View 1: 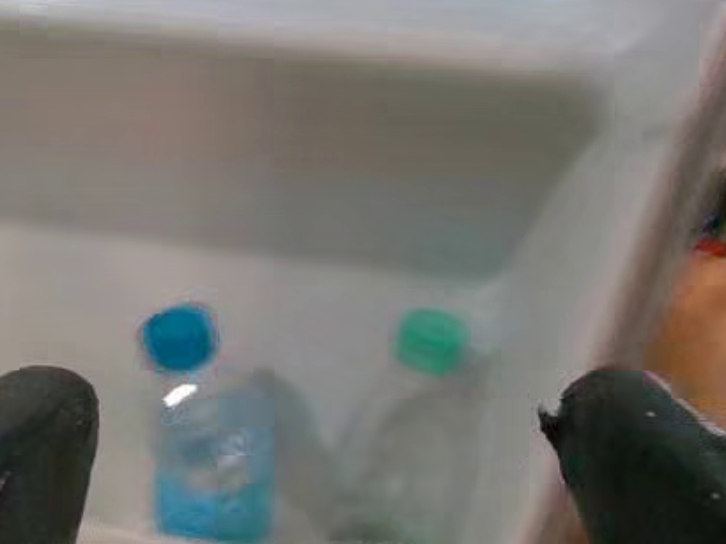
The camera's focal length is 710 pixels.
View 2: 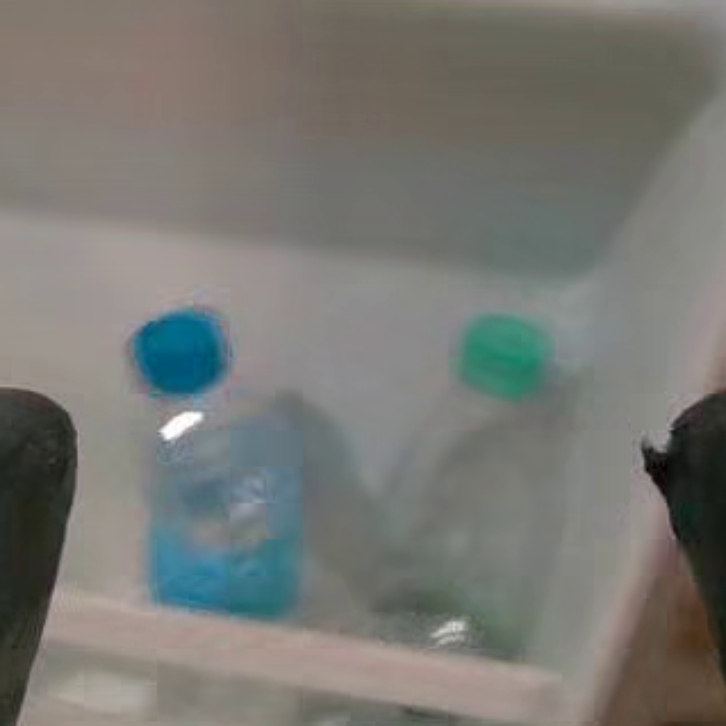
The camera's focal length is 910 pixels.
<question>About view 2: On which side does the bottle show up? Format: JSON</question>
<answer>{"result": "left"}</answer>
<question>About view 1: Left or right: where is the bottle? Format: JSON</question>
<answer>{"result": "left"}</answer>
